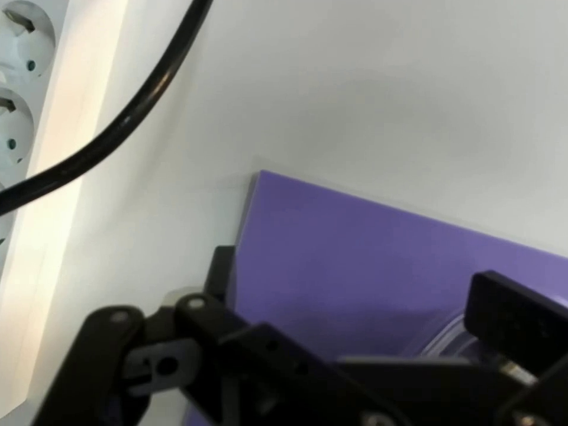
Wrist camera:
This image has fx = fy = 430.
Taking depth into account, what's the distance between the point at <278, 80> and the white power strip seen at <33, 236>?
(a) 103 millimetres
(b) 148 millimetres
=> b
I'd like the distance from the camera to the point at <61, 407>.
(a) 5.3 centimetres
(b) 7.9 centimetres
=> b
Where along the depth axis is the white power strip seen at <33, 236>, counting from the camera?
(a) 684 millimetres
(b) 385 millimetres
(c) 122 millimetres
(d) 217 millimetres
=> d
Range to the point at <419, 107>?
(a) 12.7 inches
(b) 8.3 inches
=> b
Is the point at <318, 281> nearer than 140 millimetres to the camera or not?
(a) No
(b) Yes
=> a
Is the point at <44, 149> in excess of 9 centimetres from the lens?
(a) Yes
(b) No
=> a
